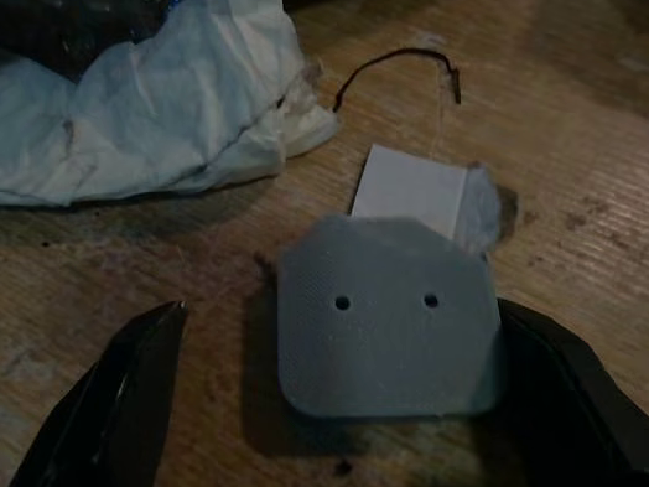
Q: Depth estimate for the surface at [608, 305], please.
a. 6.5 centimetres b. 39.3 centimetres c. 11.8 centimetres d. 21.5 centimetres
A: c. 11.8 centimetres
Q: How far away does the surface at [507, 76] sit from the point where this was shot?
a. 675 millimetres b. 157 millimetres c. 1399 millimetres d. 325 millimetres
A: b. 157 millimetres
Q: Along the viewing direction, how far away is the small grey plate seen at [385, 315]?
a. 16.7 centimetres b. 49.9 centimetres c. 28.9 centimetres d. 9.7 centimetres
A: d. 9.7 centimetres
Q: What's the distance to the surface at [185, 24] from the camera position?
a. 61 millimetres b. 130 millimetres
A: b. 130 millimetres
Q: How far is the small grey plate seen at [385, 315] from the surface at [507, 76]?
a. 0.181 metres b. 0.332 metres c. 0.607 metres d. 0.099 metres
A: d. 0.099 metres
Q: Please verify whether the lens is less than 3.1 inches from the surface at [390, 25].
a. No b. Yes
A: a. No
